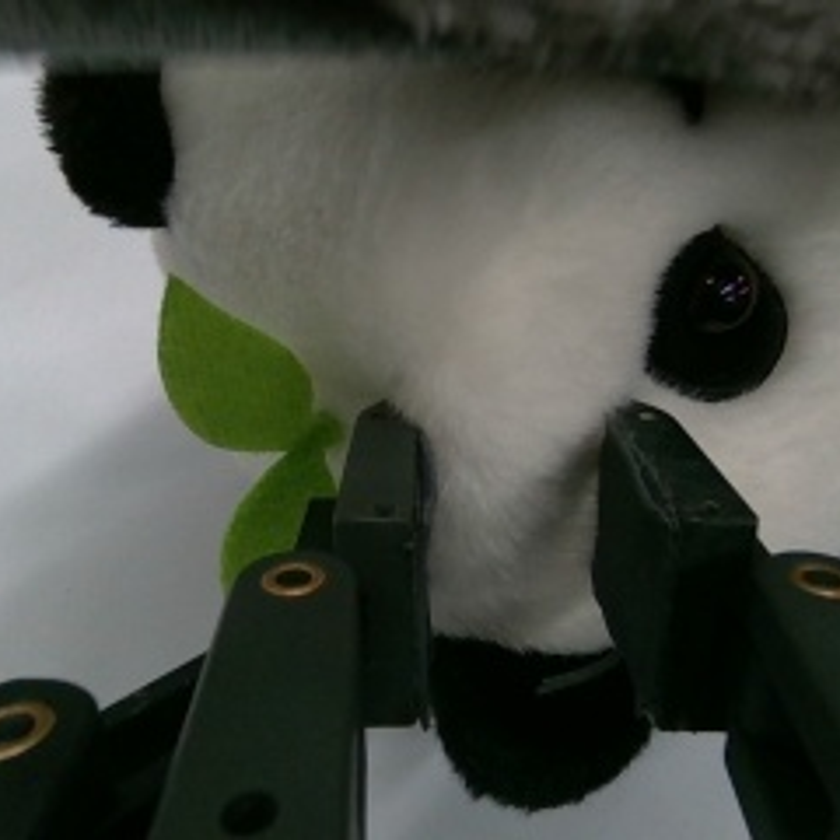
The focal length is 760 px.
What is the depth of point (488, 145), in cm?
10.3
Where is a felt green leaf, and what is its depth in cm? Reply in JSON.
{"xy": [236, 379], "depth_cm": 10.7}
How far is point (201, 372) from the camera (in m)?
0.107
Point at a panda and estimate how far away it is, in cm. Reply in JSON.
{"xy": [530, 250], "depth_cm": 10.7}
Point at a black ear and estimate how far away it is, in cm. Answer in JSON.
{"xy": [117, 183], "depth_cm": 11.4}
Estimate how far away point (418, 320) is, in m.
0.113
